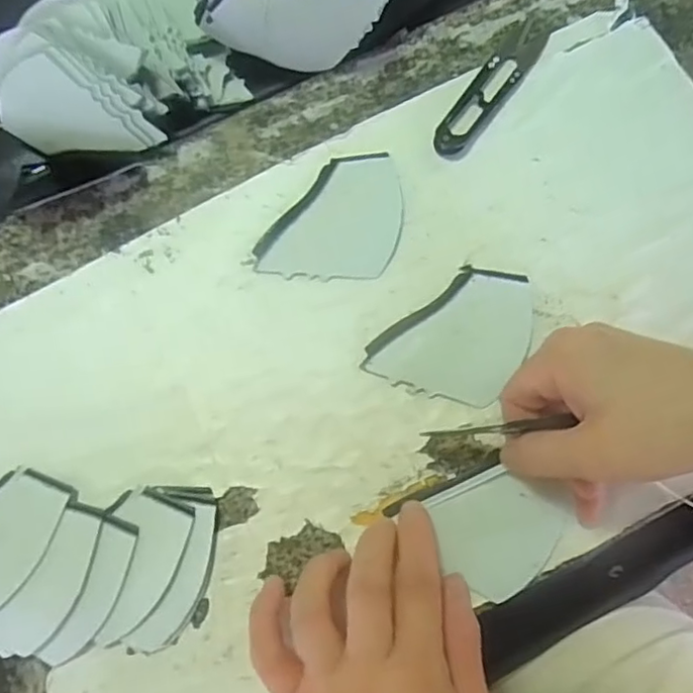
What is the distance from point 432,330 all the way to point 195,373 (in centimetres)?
12.7

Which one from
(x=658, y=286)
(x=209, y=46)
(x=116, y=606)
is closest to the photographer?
(x=116, y=606)

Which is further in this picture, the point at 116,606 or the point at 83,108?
the point at 83,108

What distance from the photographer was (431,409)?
1.064 ft

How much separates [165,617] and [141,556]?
31mm

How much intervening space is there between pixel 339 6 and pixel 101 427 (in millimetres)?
256

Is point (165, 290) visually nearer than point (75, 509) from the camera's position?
No

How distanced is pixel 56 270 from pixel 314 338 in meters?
0.152

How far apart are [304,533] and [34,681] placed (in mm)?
146

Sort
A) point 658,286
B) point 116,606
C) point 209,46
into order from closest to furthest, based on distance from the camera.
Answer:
point 116,606 < point 658,286 < point 209,46

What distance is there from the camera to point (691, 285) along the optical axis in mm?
336

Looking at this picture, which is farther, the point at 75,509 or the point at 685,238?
the point at 685,238

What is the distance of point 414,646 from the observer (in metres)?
0.260

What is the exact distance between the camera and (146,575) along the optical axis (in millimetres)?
302

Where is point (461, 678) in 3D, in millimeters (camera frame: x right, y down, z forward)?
(50, 145, 273)

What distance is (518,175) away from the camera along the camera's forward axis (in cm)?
35.4

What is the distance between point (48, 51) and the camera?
333 millimetres

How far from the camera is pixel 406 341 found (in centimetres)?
33.2

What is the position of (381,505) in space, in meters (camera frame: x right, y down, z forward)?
(0.018, 0.080, 0.315)

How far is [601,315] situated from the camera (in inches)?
13.04

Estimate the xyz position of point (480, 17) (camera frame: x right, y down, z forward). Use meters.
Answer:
(0.081, -0.199, 0.378)

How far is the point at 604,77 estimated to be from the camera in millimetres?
367

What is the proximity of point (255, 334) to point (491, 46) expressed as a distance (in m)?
0.221
